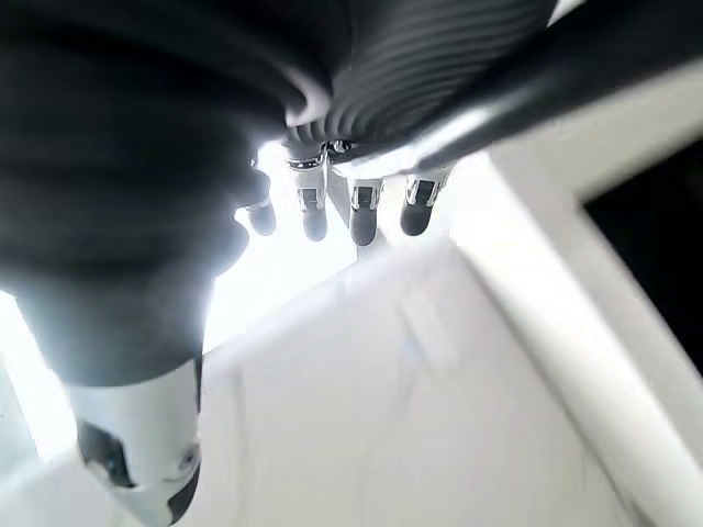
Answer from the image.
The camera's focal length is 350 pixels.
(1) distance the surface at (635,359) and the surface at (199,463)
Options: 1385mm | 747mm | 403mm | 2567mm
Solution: 403mm
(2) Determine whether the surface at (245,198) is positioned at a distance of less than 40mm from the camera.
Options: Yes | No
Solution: No
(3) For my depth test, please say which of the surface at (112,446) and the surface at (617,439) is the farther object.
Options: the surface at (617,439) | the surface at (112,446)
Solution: the surface at (617,439)
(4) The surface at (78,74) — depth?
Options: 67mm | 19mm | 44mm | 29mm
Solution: 44mm
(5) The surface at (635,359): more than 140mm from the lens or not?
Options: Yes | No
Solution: Yes
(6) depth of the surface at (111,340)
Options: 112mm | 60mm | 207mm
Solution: 60mm
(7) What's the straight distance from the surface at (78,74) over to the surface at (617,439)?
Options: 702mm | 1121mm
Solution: 702mm
